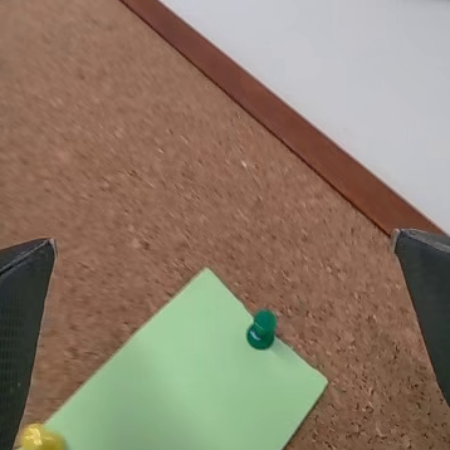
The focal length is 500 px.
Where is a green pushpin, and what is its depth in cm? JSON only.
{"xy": [262, 332], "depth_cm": 14.5}
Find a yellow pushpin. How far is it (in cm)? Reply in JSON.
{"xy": [40, 443], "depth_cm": 12.2}
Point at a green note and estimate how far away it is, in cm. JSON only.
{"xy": [179, 381], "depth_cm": 14.3}
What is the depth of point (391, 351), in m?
0.15
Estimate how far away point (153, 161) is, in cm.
20.0
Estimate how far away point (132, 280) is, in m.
0.16
